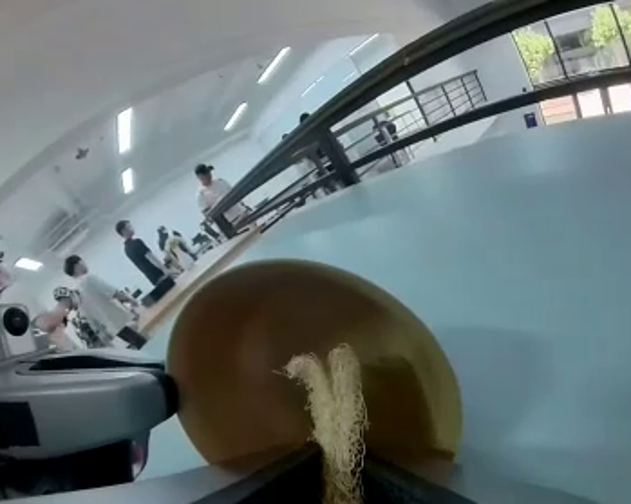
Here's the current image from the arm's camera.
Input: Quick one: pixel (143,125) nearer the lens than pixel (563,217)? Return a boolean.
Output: false
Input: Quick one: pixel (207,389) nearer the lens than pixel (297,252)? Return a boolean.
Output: true
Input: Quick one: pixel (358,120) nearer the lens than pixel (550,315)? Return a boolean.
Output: false
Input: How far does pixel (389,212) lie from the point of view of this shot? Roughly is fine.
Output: 42 centimeters
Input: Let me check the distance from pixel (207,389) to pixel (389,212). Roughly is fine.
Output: 37 centimeters
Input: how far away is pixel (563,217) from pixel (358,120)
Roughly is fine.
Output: 451 centimeters
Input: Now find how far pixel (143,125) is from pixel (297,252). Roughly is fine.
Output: 515 centimeters
